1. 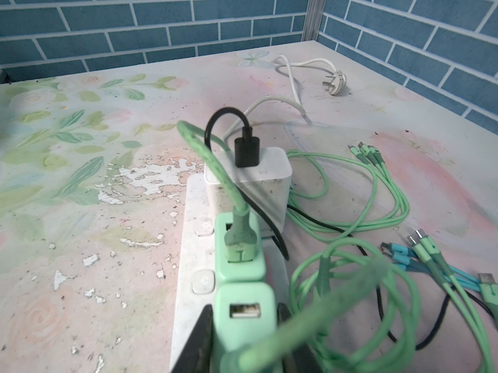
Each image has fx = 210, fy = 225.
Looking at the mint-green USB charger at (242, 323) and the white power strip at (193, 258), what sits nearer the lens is the mint-green USB charger.
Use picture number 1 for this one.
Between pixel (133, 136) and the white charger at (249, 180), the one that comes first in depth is the white charger at (249, 180).
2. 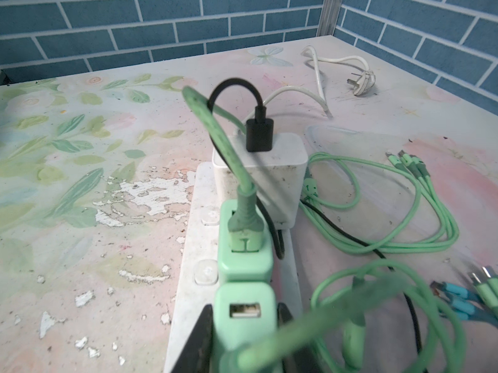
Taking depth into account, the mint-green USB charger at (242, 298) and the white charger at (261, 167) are 0.064 m apart.
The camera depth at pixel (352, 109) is 0.333 m.
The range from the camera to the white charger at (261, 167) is 0.118 m.
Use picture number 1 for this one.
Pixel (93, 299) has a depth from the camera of 0.157 m.
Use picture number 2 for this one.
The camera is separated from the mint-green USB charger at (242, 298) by 0.082 m.
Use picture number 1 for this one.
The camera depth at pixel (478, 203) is 0.247 m.
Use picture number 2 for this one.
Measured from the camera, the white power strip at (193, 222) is 0.164 m away.
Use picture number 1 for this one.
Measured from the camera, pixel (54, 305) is 0.153 m away.
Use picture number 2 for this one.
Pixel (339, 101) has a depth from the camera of 0.346 m.
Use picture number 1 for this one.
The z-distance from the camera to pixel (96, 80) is 0.397 m.
